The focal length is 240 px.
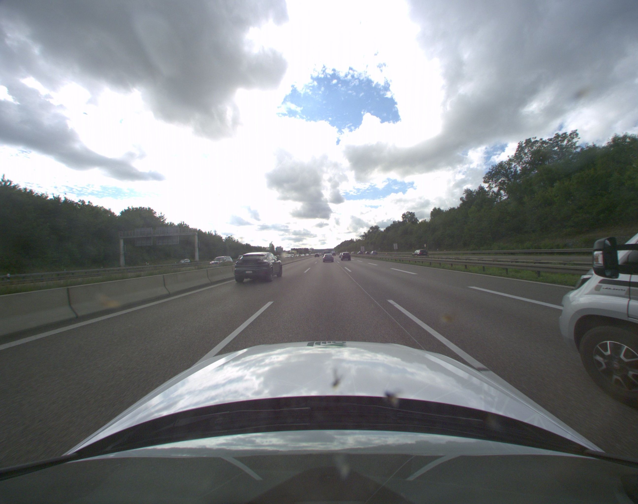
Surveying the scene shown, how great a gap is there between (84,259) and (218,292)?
5773cm

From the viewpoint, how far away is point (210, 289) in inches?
428

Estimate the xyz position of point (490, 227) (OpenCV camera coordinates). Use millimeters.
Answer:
(28447, -3967, 40624)

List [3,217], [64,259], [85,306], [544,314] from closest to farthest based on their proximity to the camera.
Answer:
[544,314], [85,306], [3,217], [64,259]

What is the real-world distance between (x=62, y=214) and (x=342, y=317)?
6393 centimetres

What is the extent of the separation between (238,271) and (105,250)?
199 feet

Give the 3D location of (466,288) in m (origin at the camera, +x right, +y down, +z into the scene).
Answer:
(5.38, 1.40, 8.98)

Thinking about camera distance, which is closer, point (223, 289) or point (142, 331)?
point (142, 331)

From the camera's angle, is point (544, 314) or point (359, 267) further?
point (359, 267)

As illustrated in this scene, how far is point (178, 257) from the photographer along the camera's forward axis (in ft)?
258

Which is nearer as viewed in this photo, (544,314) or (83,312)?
(544,314)

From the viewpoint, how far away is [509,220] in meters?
36.2

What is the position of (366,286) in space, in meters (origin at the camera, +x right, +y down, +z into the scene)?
(1.85, 1.50, 10.16)

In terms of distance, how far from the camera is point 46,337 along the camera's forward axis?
4.71 m

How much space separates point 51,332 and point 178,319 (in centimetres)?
230

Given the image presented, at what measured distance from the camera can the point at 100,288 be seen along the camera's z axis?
6895 mm

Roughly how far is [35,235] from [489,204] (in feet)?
275

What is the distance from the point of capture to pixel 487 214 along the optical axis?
42779 millimetres

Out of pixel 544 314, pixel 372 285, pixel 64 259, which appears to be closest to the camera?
pixel 544 314

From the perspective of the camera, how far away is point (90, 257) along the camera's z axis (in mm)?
49138

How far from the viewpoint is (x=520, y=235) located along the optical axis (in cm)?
3369

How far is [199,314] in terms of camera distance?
20.4 ft

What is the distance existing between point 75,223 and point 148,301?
59752 millimetres
